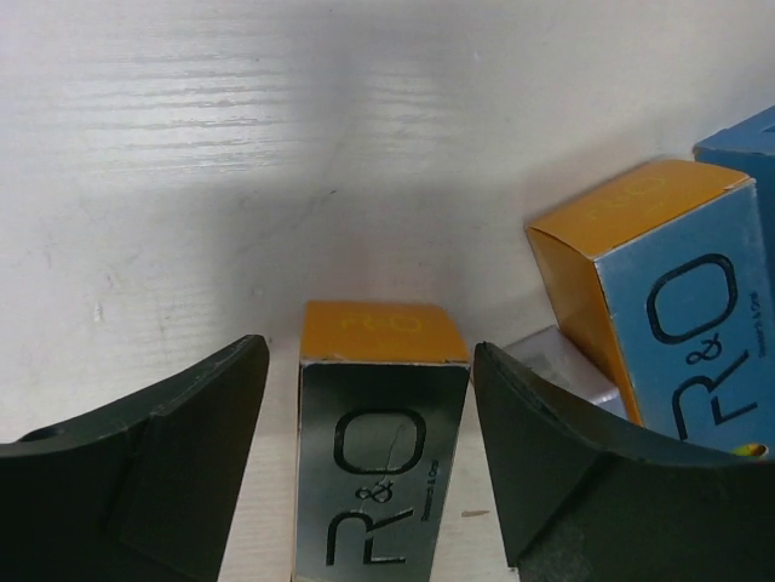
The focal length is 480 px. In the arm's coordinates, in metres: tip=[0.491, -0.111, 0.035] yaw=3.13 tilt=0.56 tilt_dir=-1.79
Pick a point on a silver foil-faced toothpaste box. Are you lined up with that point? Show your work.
Silver foil-faced toothpaste box: at (383, 375)
Where the gripper would land: (368, 351)
Error right in the picture: about 0.002 m
Error up in the picture: about 0.004 m
Picture right, in the arm's axes = (cos(yaw), sin(yaw)) = (cos(3.13), sin(3.13)) = (-1.000, 0.012)
Picture up, in the arm's axes = (-sin(yaw), cos(yaw)) = (-0.012, -1.000)
Move = error right * picture right + error up * picture up = 0.002 * (-1.000, 0.012) + 0.004 * (-0.012, -1.000) = (-0.002, -0.004) m
Goal = tip + move = (0.491, -0.111) + (-0.002, -0.004) = (0.489, -0.115) m
Distance to move = sqrt((-0.002)^2 + (-0.004)^2) = 0.004 m
Lined up (within 0.02 m)? 0.004 < 0.02, so yes
